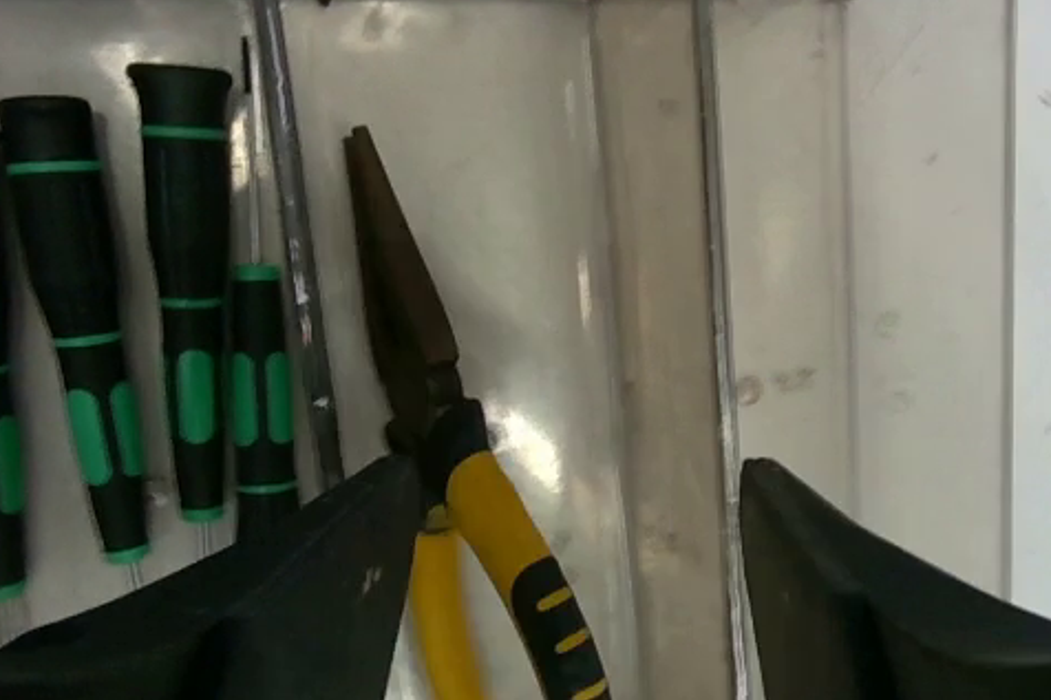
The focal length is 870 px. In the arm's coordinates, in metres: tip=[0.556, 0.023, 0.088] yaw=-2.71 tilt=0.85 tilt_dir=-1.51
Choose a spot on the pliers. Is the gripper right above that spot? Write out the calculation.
Pliers: pixel (438, 422)
Where the gripper would land: (498, 429)
Offset right in the image ≈ -0.013 m
Offset up in the image ≈ 0.003 m
Image right, in the arm's axes = (cos(yaw), sin(yaw)) = (cos(-2.71), sin(-2.71)) = (-0.908, -0.418)
Image up, in the arm's axes = (-sin(yaw), cos(yaw)) = (0.418, -0.908)
Move = offset right × image right + offset up × image up = -0.013 × (-0.908, -0.418) + 0.003 × (0.418, -0.908) = (0.013, 0.003) m
Target = tip + move = (0.556, 0.023) + (0.013, 0.003) = (0.569, 0.026) m
Length of the move = √(0.013² + 0.003²) = 0.013 m
Lined up (within 0.02 m)? 0.013 < 0.02, so yes
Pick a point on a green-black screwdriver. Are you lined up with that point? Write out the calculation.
Green-black screwdriver: pixel (184, 98)
Where the gripper would land: (498, 429)
Offset right in the image ≈ -0.062 m
Offset up in the image ≈ 0.071 m
Image right, in the arm's axes = (cos(yaw), sin(yaw)) = (cos(-2.71), sin(-2.71)) = (-0.908, -0.418)
Image up, in the arm's axes = (-sin(yaw), cos(yaw)) = (0.418, -0.908)
Move = offset right × image right + offset up × image up = -0.062 × (-0.908, -0.418) + 0.071 × (0.418, -0.908) = (0.086, -0.039) m
Target = tip + move = (0.556, 0.023) + (0.086, -0.039) = (0.642, -0.016) m
Length of the move = √(0.086² + (-0.039)²) = 0.094 m
Lined up (within 0.02 m)? 0.094 ≥ 0.02, so no
